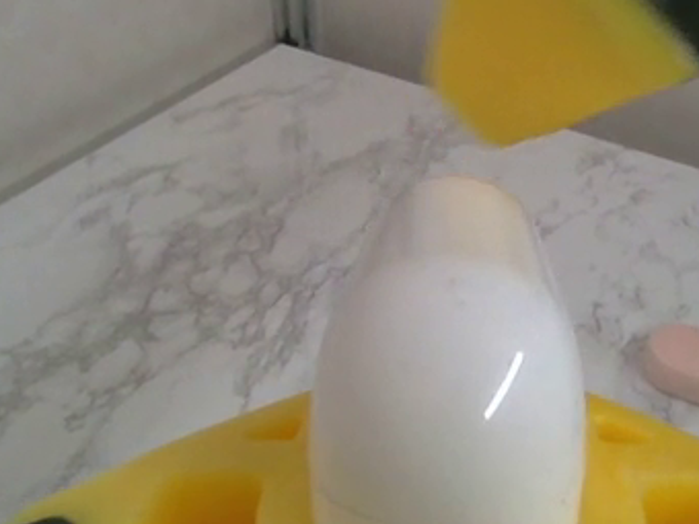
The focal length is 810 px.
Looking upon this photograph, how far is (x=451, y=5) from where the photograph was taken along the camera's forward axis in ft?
0.33

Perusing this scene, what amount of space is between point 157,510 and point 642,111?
72.5 cm

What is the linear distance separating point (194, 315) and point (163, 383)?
55 mm

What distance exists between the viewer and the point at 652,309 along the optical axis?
51.0 centimetres

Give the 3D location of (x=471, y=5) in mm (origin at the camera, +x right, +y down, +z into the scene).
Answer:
(15, -32, 97)

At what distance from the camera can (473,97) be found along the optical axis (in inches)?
4.23

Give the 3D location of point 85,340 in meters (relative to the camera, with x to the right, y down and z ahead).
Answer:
(-0.156, 0.045, 0.504)

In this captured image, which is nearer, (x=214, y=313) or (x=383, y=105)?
(x=214, y=313)

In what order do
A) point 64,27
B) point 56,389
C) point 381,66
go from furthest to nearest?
point 381,66 → point 64,27 → point 56,389

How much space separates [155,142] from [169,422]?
0.969 ft

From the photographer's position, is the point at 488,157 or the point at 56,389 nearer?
the point at 56,389

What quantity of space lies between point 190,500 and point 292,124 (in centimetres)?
64.2

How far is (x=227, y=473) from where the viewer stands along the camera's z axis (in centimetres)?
7.2

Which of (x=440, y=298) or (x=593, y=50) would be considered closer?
(x=440, y=298)

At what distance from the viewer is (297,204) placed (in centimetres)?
60.8

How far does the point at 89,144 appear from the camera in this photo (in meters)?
0.69

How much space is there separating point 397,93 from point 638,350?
0.36 m

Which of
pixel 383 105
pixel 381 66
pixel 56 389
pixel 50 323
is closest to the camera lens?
pixel 56 389

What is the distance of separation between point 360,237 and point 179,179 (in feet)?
0.52

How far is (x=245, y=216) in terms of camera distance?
23.42 inches

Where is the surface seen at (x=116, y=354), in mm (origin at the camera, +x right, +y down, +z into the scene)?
(-135, 53, 494)

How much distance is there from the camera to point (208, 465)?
0.241ft

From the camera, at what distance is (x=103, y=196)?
2.031ft
